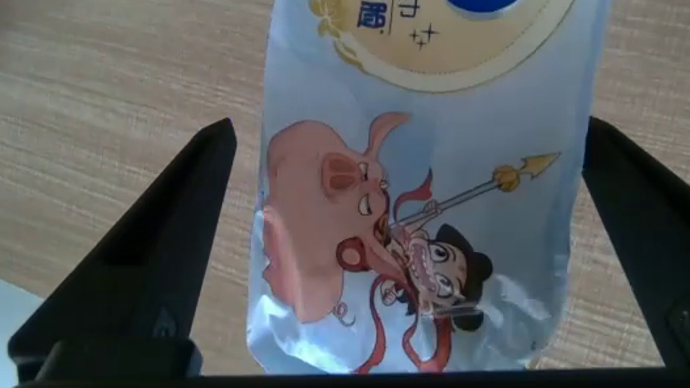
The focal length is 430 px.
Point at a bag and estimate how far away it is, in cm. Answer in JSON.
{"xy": [439, 11], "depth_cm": 8.6}
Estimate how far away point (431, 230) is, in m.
0.091
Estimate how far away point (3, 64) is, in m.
0.266
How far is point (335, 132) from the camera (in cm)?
9.6
